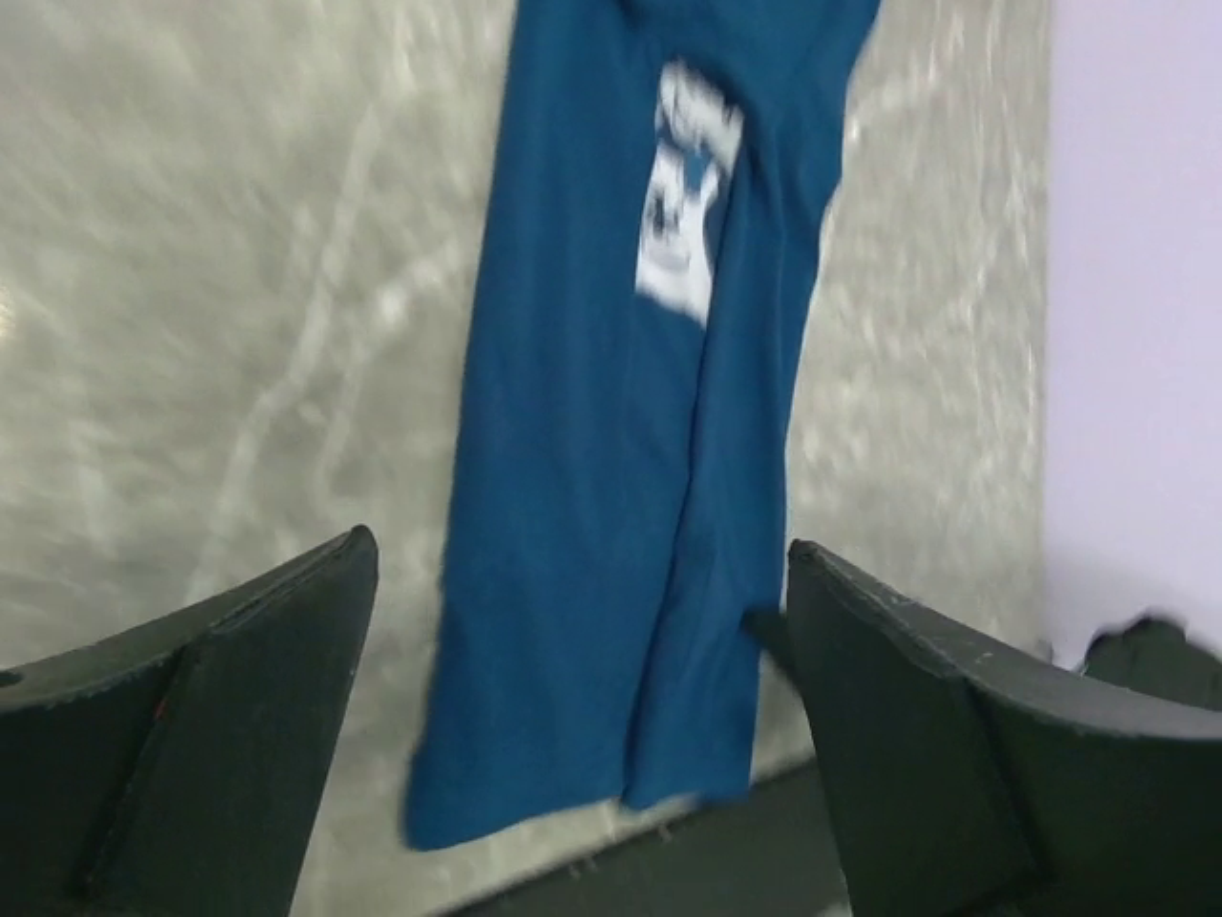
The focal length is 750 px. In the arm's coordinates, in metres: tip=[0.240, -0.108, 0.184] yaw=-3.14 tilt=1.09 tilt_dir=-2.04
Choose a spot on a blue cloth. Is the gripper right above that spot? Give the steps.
Blue cloth: pixel (617, 505)
Going straight down, the gripper lands at: (293, 517)
Error right in the picture ≈ 0.160 m
Error up in the picture ≈ 0.004 m
Picture right, in the arm's axes = (cos(yaw), sin(yaw)) = (cos(-3.14), sin(-3.14)) = (-1.000, -0.002)
Picture up, in the arm's axes = (-sin(yaw), cos(yaw)) = (0.002, -1.000)
Move = error right · picture right + error up · picture up = 0.160 · (-1.000, -0.002) + 0.004 · (0.002, -1.000) = (-0.160, -0.004) m
Goal = tip + move = (0.240, -0.108) + (-0.160, -0.004) = (0.080, -0.112) m
Distance to move = √((-0.160)² + (-0.004)²) = 0.160 m
Lined up (within 0.02 m)? 0.160 ≥ 0.02, so no
